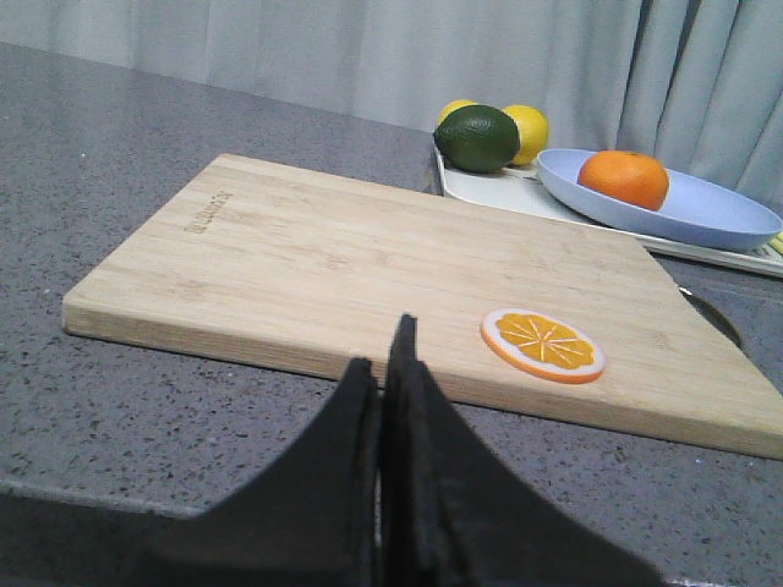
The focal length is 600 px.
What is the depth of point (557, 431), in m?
0.258
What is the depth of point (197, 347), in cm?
25.3
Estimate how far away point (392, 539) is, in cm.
9.3
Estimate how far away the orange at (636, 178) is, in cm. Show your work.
Actual size ≈ 7.2 cm
Edge pixels: (585, 161), (666, 188)
Size in the image = √((666 - 585)² + (188 - 161)²) = 85 px
Depth = focal length × actual size / size in the image = 600 × 7.2 / 85 = 50.8 cm
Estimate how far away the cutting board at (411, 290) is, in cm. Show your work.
Actual size ≈ 32.8 cm
Edge pixels: (128, 240), (735, 348)
Size in the image = √((735 - 128)² + (348 - 240)²) = 617 px
Depth = focal length × actual size / size in the image = 600 × 32.8 / 617 = 31.9 cm
